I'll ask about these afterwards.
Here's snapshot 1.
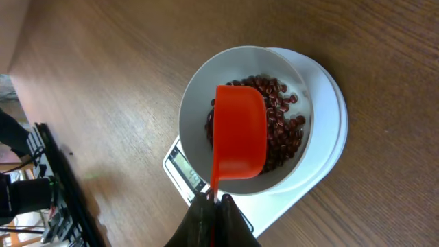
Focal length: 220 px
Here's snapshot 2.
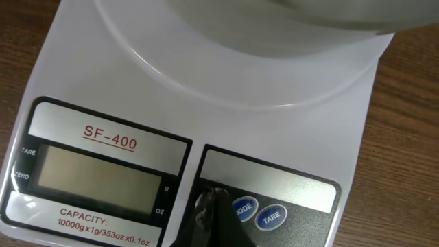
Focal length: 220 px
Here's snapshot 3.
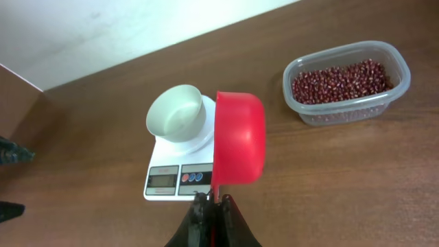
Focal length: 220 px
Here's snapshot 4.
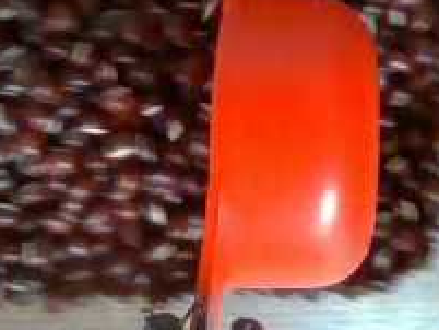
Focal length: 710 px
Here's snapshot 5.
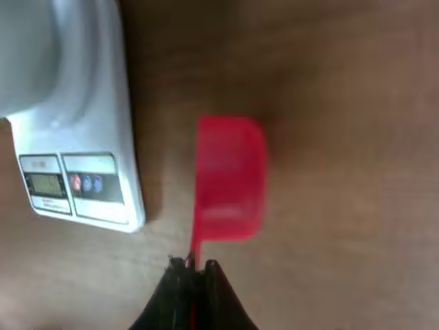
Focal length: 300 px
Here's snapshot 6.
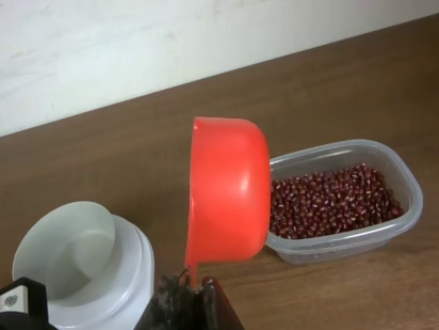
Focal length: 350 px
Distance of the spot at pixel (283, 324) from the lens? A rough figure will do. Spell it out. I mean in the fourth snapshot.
two hundred sixteen millimetres
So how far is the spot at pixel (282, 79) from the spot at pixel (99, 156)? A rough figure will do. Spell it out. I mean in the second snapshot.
eighty-eight millimetres
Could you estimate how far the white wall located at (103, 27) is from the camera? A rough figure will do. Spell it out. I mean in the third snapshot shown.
seven hundred twelve millimetres
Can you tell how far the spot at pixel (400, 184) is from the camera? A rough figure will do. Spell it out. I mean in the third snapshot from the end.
one hundred sixty-seven millimetres
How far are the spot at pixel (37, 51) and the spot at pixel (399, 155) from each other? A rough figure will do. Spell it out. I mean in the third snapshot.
one thousand eighty millimetres
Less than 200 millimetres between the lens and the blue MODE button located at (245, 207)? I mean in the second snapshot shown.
yes
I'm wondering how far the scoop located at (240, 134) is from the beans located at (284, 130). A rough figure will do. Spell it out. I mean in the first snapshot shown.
one hundred nine millimetres
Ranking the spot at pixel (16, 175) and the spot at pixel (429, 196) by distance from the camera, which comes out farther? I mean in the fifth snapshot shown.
the spot at pixel (16, 175)
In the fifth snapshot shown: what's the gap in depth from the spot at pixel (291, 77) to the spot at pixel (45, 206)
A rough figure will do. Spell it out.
one hundred nine millimetres
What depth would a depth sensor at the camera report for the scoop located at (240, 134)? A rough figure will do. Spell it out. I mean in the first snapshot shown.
one hundred three millimetres
